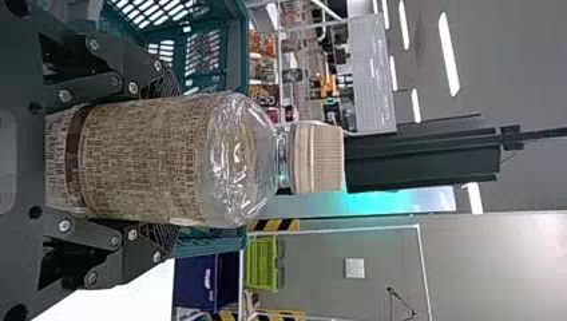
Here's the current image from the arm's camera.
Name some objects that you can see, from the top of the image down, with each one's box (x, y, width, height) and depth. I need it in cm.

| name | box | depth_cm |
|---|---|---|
| teal plastic basket | [99, 0, 150, 95] | 56.2 |
| white perforated panel | [348, 13, 49, 119] | 155.7 |
| teal plastic basket | [170, 227, 77, 31] | 36.6 |
| green plastic crate | [246, 235, 38, 58] | 184.6 |

